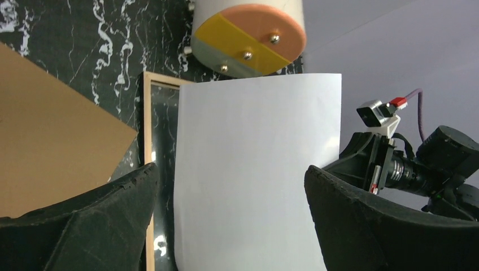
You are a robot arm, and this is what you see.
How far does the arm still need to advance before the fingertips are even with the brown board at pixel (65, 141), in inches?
About 6.4 inches.
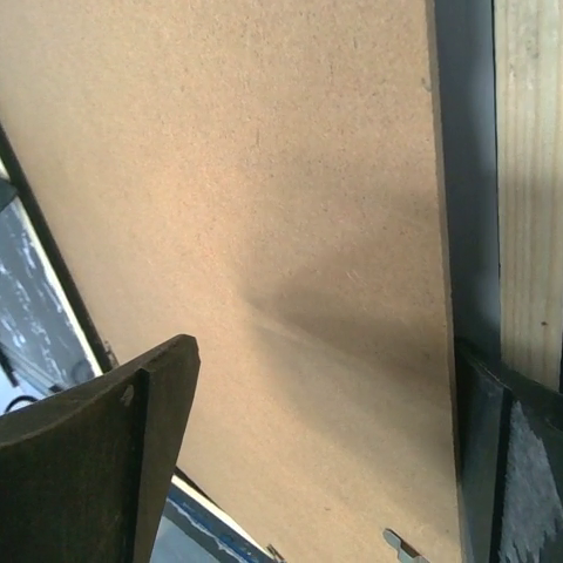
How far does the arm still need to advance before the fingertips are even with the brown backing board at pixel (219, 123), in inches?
About 2.0 inches.
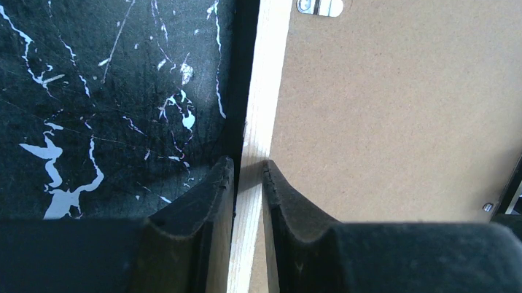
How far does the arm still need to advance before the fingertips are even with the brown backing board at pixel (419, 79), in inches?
About 2.5 inches.
